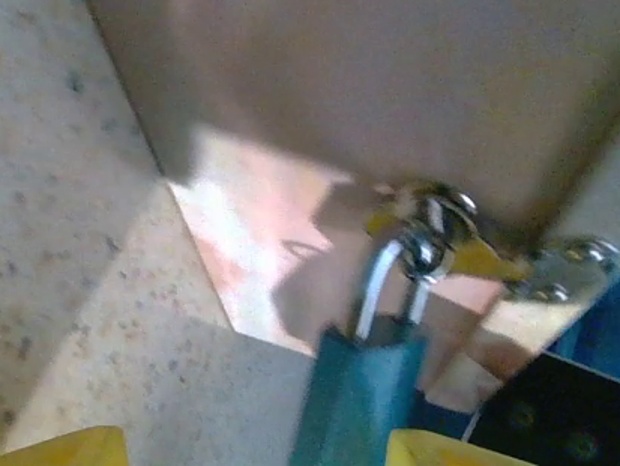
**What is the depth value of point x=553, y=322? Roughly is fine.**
It's 5 in away.

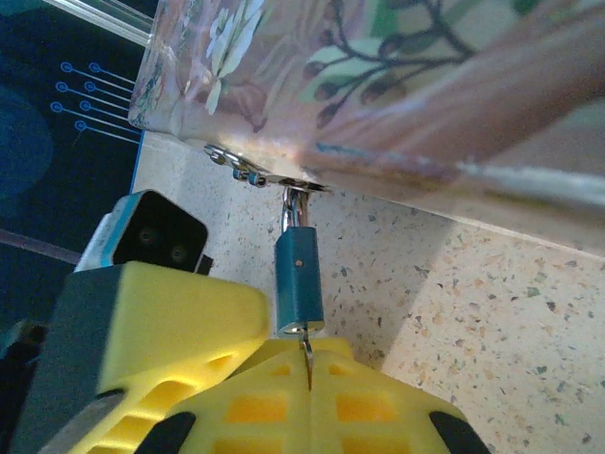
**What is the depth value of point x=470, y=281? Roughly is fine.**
It's 5 in away.

